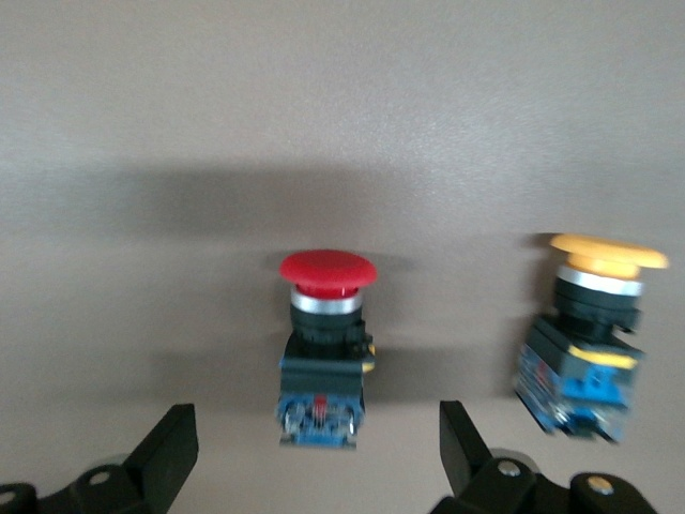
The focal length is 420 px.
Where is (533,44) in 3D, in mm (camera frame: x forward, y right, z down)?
(162, 75, -85)

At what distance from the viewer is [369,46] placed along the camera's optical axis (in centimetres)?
16.3

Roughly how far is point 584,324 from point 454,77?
0.359ft

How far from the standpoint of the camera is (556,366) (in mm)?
159

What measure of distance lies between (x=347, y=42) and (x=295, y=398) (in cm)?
14.3

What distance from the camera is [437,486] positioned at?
0.204 m

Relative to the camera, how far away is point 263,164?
0.570 ft

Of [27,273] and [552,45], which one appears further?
[27,273]

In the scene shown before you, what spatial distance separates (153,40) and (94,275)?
0.104 meters

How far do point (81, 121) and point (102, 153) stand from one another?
1.5 centimetres

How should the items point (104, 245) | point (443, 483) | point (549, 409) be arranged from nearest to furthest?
point (549, 409)
point (104, 245)
point (443, 483)

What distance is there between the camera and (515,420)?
19.5 centimetres

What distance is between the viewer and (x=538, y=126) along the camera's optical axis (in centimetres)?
16.8

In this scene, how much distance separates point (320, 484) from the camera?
205mm

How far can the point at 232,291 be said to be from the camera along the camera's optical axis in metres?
0.185

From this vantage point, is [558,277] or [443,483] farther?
[443,483]

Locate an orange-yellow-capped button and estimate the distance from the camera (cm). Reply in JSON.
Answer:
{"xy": [592, 342], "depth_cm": 15.4}

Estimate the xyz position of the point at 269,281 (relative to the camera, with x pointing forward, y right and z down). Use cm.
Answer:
(18.4, -3.4, 1.0)
